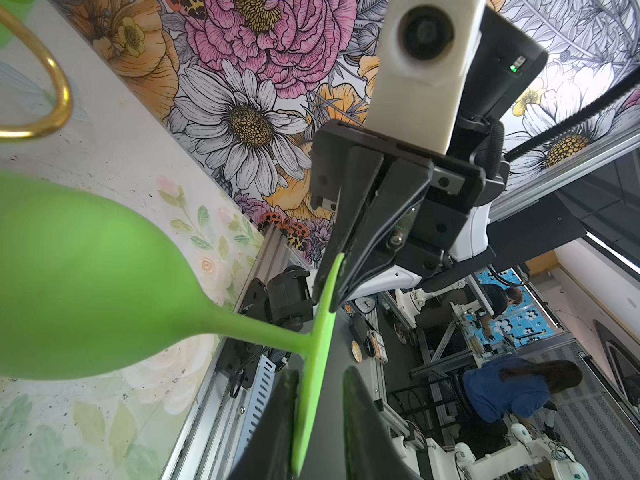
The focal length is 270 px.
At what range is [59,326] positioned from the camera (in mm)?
97

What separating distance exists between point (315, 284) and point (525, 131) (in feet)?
2.329

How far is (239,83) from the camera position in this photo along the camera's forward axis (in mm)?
594

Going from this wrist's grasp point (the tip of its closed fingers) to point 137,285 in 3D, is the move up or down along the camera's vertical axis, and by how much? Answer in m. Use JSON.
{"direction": "up", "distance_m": 0.032}

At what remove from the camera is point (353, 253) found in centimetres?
12.0

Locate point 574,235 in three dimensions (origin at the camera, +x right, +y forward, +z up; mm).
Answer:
(669, 707, 12)

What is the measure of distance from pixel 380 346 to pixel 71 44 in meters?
1.052

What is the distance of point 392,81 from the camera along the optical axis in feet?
0.431

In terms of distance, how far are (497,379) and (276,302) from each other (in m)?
2.613

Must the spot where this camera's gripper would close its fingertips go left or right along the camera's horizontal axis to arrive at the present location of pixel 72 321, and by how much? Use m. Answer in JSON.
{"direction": "left", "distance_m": 0.088}

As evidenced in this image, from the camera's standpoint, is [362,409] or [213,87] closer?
[362,409]

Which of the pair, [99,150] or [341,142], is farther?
[99,150]

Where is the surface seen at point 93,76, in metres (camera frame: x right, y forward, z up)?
(-0.413, 0.485, 0.280)

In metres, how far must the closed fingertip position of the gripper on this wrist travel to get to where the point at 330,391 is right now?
0.602

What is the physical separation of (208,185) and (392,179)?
563 mm

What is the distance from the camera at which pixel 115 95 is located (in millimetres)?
506

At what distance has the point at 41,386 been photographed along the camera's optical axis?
266mm

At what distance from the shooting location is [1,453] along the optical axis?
0.231 metres

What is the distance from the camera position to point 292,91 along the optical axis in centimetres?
59.6

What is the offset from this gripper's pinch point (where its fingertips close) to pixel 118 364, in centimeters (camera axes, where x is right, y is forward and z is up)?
(-8.2, 1.7, 0.0)

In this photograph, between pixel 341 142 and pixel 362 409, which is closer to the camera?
pixel 362 409

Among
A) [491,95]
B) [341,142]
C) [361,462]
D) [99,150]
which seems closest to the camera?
[361,462]

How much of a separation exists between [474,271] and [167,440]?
1.601ft

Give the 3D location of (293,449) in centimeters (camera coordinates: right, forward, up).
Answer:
(-0.7, 6.9, -4.9)

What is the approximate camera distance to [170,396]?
1.166ft

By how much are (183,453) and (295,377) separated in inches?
14.41

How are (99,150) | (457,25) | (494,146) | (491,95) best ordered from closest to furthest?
(457,25) → (491,95) → (494,146) → (99,150)
